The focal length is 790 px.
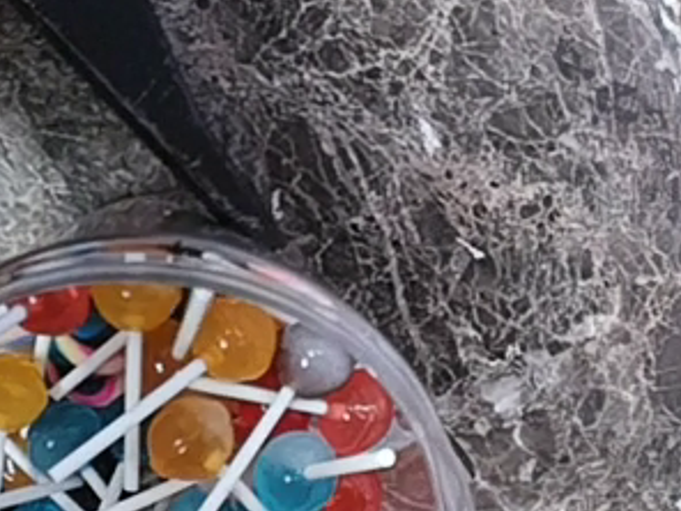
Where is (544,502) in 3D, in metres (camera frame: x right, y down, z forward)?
(0.059, 0.068, 0.211)

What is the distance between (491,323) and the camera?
19.9 cm

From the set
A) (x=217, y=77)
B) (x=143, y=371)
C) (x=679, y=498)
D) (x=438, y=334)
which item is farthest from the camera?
(x=679, y=498)

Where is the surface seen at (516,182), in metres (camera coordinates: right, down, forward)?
(0.045, -0.018, 0.196)

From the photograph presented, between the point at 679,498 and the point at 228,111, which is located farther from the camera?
the point at 679,498

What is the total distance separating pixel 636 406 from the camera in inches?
8.41

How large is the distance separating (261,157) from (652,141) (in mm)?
107

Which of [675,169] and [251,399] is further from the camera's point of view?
[675,169]

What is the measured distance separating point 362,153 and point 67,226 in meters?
0.07

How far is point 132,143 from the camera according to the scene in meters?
0.17

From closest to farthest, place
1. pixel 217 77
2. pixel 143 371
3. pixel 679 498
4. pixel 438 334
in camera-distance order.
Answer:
pixel 143 371 → pixel 217 77 → pixel 438 334 → pixel 679 498

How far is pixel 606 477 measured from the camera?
0.704 feet

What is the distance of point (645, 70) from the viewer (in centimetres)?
20.1

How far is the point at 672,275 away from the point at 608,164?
0.124ft

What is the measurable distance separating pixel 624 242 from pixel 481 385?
54 mm

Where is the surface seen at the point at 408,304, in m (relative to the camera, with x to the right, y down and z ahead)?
(0.017, 0.012, 0.193)

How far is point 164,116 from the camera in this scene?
0.12 meters

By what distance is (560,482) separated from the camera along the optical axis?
0.692ft

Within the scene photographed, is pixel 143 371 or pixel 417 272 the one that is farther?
pixel 417 272

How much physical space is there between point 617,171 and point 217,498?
13.6 cm

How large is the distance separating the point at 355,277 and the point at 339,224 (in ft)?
0.04

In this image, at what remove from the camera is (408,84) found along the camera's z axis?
0.19m

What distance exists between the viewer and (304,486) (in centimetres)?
13.1
